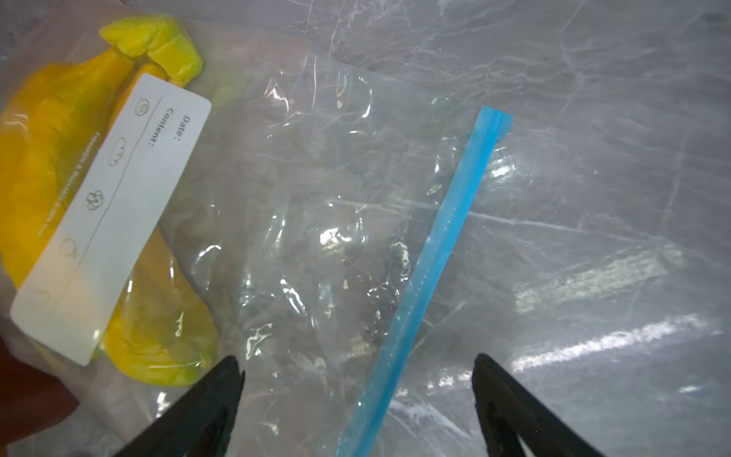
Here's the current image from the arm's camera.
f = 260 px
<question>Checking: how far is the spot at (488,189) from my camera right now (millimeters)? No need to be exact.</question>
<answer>Approximately 127mm.</answer>
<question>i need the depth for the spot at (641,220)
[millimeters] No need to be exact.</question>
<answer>Approximately 108mm.</answer>
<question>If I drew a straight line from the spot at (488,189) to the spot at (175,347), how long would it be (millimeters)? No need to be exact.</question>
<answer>Approximately 185mm.</answer>
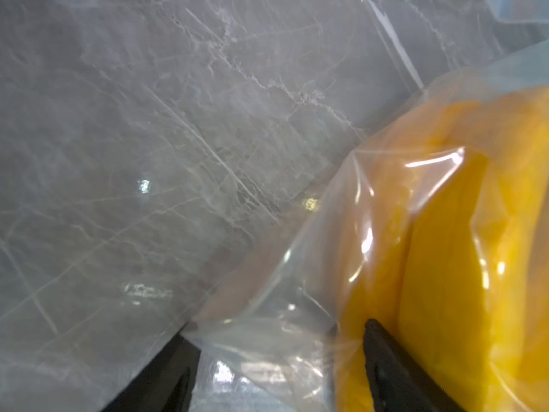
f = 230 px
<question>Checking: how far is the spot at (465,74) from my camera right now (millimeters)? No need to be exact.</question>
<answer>Approximately 137mm.</answer>
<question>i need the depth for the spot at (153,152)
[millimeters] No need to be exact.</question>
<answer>Approximately 111mm.</answer>
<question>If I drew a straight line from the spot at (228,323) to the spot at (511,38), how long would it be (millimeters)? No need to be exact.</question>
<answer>Approximately 237mm.</answer>
